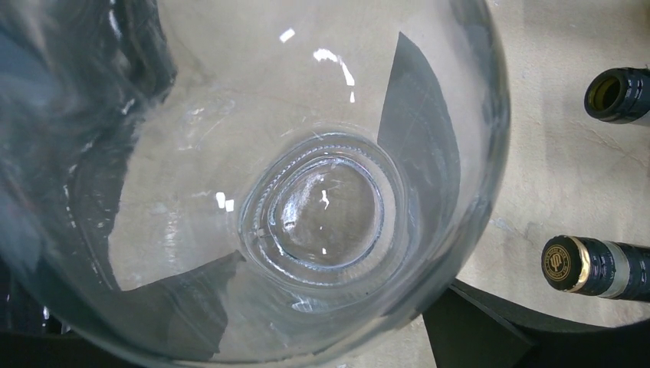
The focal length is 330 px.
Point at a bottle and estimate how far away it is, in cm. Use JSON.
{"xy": [592, 267], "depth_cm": 15.5}
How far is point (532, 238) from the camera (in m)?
0.214
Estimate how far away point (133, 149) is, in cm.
20.0
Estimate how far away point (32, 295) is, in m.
0.186
